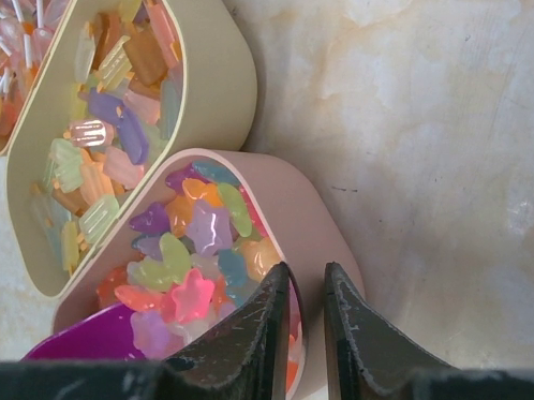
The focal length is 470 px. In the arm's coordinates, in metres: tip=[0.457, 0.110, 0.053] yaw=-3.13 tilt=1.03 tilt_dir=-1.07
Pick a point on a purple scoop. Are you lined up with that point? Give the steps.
Purple scoop: at (98, 339)
Going straight down, the gripper lands at: (315, 271)
Gap right in the image ≈ -0.129 m
Gap up in the image ≈ -0.045 m
Image right, in the arm's axes = (cos(yaw), sin(yaw)) = (cos(-3.13), sin(-3.13)) = (-1.000, -0.012)
Image up, in the arm's axes = (-sin(yaw), cos(yaw)) = (0.012, -1.000)
Move = gap right × image right + gap up × image up = -0.129 × (-1.000, -0.012) + (-0.045) × (0.012, -1.000) = (0.128, 0.047) m
Goal = tip + move = (0.457, 0.110) + (0.128, 0.047) = (0.585, 0.157) m
Length of the move = √(0.128² + 0.047²) = 0.136 m
Lined up (within 0.02 m)? 0.136 ≥ 0.02, so no
